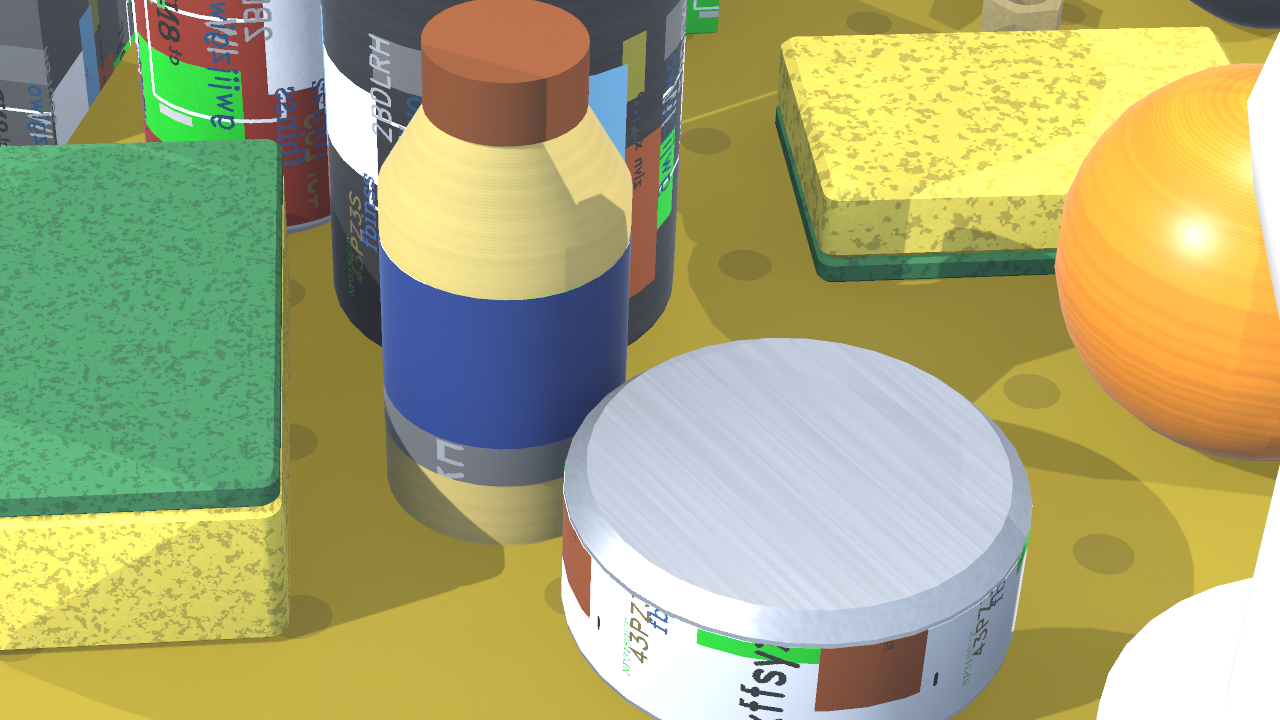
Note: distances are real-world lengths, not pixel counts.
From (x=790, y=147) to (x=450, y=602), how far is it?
169mm

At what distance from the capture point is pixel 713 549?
0.444 meters

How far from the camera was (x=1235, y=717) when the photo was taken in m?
0.405

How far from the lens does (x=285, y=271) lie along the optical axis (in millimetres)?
529

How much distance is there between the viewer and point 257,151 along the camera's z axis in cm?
53.4

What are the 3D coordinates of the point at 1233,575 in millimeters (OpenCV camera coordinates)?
(115, 42, 496)

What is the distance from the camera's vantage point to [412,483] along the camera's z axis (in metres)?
0.496

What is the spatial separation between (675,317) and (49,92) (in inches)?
6.11

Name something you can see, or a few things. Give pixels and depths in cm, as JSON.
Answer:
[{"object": "can", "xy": [792, 537], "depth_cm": 44.8}]

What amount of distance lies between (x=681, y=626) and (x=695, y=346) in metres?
0.122

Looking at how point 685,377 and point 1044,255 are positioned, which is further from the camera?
point 1044,255

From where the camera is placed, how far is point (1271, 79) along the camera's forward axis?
14.85 inches

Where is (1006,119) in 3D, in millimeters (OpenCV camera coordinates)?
(83, -54, 581)

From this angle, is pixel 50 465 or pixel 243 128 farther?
pixel 243 128

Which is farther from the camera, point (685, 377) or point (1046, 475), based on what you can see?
point (1046, 475)

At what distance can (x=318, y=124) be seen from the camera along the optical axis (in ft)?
1.836

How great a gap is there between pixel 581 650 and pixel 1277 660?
13.3 cm

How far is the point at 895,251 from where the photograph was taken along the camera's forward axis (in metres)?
0.565
